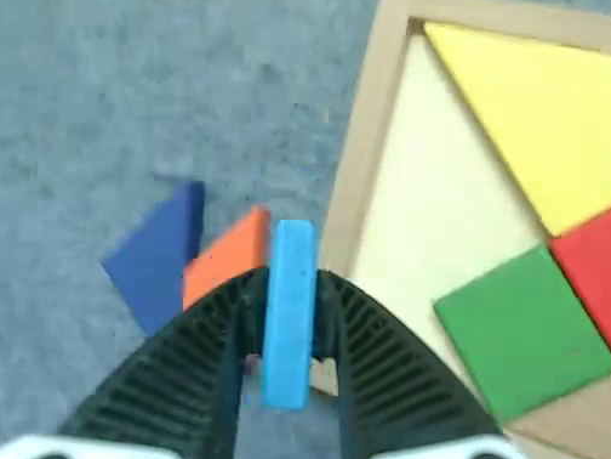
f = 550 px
Operator: To bring the green square located at <525, 332> to the middle of the view, should the viewport pan right or left?
Robot: right
Operator: To get the green square located at <525, 332> out of the picture by the longest sideways route, do I slide it left or right?
Robot: left
